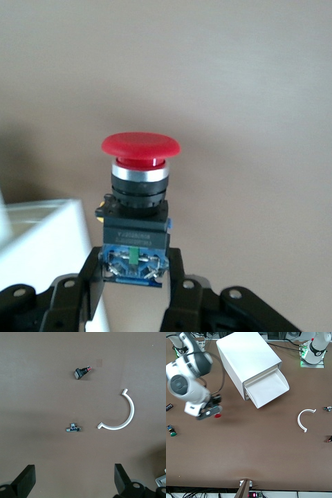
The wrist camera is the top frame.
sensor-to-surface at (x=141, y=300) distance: 18.5 in
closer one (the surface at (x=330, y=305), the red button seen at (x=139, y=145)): the red button seen at (x=139, y=145)
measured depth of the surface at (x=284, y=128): 14.3 in
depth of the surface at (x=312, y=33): 13.0 in
